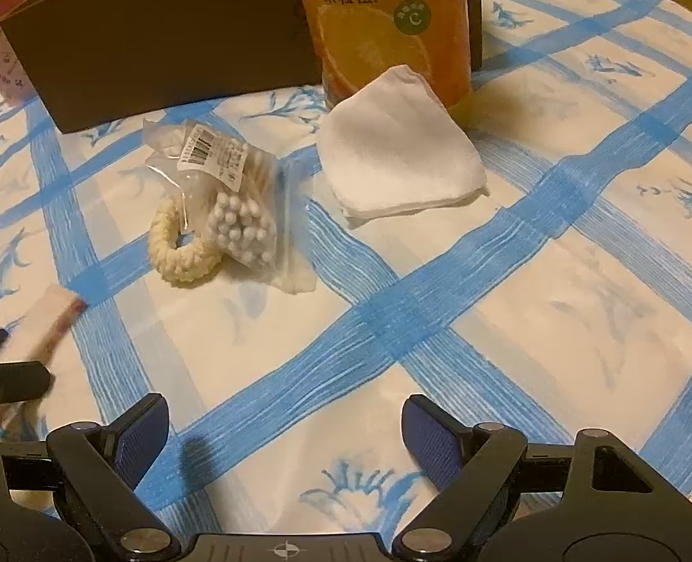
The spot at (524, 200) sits 21.9 cm from the camera.
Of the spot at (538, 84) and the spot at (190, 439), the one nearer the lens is the spot at (190, 439).
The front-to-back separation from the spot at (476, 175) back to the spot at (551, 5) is 15.2 cm.
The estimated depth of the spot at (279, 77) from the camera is 30.9 cm.
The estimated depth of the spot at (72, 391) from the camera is 18.4 cm.
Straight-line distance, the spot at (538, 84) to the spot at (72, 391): 32.2 cm.
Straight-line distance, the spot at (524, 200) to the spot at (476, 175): 2.7 cm.
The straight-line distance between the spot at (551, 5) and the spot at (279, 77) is 27.9 cm.
